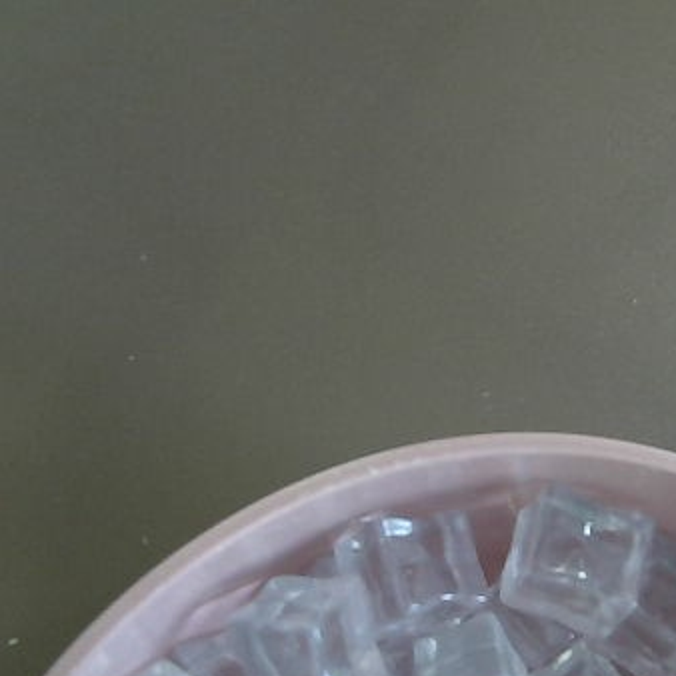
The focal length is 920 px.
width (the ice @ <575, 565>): 3 cm
